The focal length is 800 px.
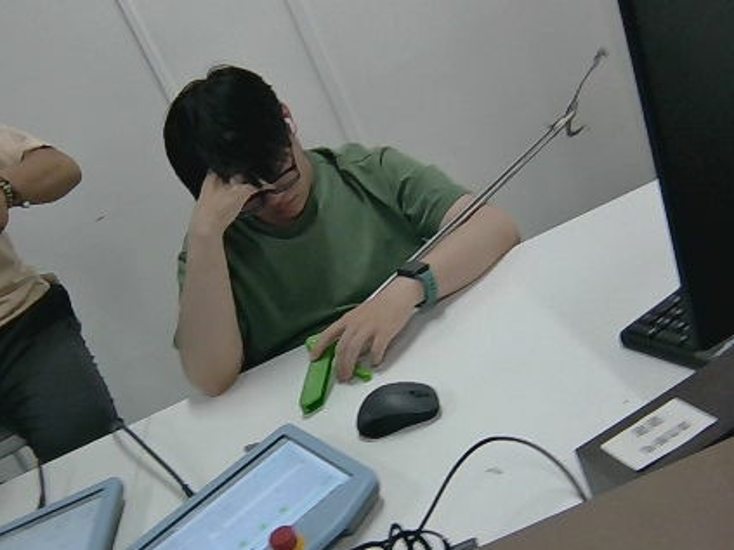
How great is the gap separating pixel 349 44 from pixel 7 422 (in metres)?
1.401

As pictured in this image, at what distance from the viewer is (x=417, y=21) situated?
2.328 metres

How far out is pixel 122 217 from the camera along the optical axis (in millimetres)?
2354

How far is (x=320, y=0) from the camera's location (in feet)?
7.412

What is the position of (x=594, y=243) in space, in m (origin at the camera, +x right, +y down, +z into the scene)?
(0.324, -0.044, 1.179)

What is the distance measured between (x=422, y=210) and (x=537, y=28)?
4.164 ft

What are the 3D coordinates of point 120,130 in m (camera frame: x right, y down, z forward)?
(-0.710, -0.416, 2.275)

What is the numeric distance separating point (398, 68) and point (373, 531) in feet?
5.784

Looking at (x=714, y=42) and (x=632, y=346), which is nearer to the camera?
(x=714, y=42)

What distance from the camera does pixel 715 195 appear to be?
1.991 ft

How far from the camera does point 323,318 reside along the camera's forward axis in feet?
4.347

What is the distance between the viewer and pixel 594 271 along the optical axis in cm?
111.0

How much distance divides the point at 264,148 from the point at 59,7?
1322 millimetres

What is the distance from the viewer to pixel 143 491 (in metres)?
1.086

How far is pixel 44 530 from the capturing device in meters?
1.048

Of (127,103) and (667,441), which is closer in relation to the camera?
(667,441)

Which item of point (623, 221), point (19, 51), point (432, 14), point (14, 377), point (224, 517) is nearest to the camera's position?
point (224, 517)

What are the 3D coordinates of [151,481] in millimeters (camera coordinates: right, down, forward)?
(-301, 290, 1101)

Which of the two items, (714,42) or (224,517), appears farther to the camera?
(224,517)

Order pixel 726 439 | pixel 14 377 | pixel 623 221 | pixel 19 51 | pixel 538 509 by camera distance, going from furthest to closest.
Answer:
pixel 19 51 > pixel 14 377 > pixel 623 221 > pixel 538 509 > pixel 726 439

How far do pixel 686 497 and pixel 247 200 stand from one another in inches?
31.25

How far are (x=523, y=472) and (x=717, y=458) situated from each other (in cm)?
25.6

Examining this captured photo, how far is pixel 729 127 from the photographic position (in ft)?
1.954
